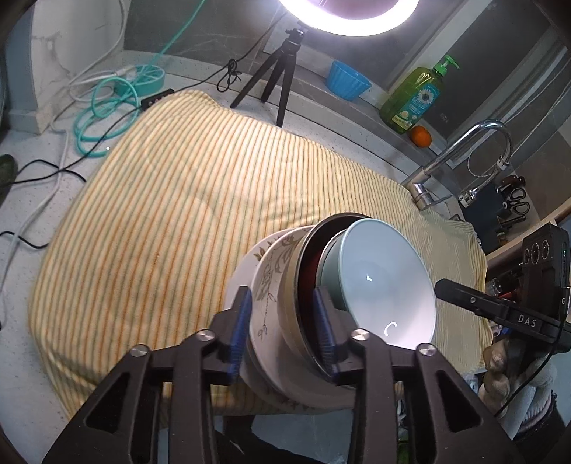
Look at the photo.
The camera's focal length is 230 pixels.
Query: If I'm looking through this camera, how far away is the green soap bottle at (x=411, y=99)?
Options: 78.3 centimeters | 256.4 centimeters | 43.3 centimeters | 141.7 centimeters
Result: 43.3 centimeters
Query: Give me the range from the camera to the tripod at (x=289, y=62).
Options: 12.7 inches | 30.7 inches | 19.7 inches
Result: 12.7 inches
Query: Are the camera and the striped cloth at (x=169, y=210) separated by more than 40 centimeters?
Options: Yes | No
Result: No
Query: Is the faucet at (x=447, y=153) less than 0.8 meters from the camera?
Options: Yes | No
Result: Yes
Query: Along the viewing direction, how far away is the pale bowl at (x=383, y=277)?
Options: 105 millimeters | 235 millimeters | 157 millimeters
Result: 157 millimeters
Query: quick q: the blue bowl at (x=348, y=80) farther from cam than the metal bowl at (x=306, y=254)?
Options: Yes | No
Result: Yes
